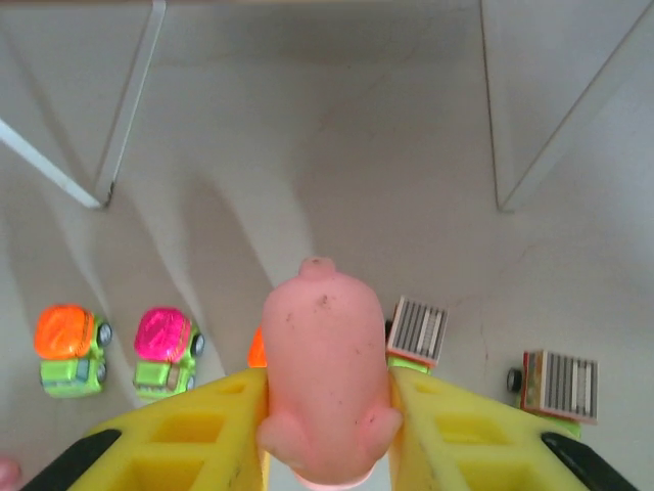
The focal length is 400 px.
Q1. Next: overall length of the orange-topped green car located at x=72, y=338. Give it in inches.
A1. ~2.1 in

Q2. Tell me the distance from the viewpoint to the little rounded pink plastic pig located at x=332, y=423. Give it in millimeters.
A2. ~77 mm

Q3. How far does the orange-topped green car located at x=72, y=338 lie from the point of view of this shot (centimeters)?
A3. ~21.8 cm

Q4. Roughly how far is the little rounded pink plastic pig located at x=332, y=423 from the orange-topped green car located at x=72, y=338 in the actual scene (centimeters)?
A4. ~19.9 cm

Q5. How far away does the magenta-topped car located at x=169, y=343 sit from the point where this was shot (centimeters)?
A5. ~21.3 cm

